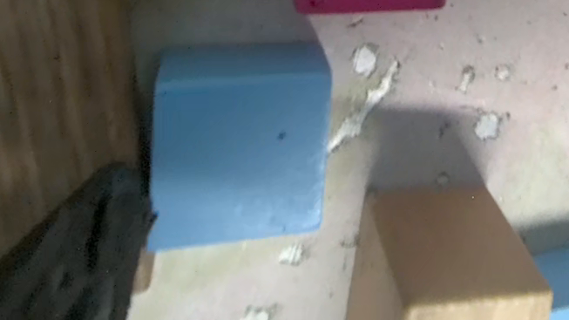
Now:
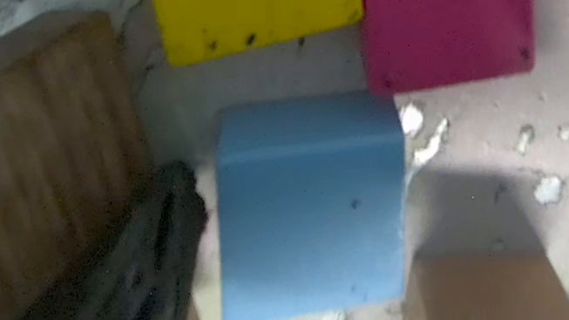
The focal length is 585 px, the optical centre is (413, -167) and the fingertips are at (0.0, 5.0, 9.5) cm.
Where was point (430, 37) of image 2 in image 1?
out of view
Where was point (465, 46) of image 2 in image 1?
out of view
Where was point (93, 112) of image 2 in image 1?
[58, 21]
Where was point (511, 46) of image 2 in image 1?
out of view
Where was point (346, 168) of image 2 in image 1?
[274, 101]
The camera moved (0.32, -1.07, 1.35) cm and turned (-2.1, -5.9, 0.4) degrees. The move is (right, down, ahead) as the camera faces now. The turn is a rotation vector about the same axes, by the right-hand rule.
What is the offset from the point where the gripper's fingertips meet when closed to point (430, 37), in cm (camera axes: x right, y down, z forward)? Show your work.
In image 1: out of view, so can't triangulate
Depth by eye: about 9.6 cm
Right of the camera: about 0.3 cm
Down from the camera: about 3.1 cm
Offset = (right, down, depth) - fingertips = (0.3, 3.1, 9.6) - (0.0, 5.0, 9.5) = (0.3, -1.9, 0.1) cm
Between the fingers? maybe
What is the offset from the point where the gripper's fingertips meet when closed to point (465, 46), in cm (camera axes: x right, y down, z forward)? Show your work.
In image 1: out of view, so can't triangulate
Depth by eye: about 9.8 cm
Right of the camera: about 0.9 cm
Down from the camera: about 3.3 cm
Offset = (right, down, depth) - fingertips = (0.9, 3.3, 9.8) - (0.0, 5.0, 9.5) = (0.9, -1.7, 0.3) cm
Between the fingers? maybe
